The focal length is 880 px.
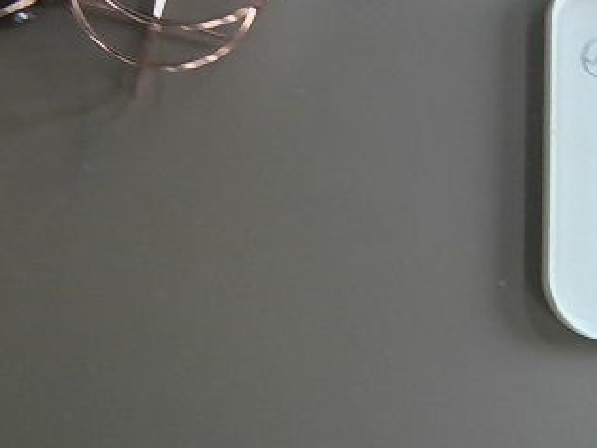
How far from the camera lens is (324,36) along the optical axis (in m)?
0.48

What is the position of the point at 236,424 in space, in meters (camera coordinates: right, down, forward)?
(-0.030, 0.099, 0.444)

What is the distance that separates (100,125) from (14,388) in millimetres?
132

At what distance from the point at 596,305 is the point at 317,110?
0.20 meters

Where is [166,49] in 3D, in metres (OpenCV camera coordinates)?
(-0.069, -0.091, 0.455)

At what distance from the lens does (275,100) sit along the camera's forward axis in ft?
1.53

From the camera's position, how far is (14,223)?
428mm

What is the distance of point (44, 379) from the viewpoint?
42.4cm

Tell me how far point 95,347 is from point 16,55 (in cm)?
14.8

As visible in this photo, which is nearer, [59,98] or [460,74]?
[59,98]

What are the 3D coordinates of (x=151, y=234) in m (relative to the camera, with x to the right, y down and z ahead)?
(-0.073, 0.005, 0.444)

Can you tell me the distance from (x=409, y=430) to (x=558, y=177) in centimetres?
16.7

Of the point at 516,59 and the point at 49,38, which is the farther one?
the point at 516,59

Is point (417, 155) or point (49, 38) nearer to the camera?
point (49, 38)

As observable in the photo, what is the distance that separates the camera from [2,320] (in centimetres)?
42.2

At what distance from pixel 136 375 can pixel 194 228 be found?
0.251 ft

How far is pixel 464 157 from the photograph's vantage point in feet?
1.61

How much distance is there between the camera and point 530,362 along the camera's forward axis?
48.8cm

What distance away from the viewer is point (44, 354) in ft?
1.40

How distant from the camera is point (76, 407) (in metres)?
0.43

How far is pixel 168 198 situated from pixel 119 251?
0.116ft
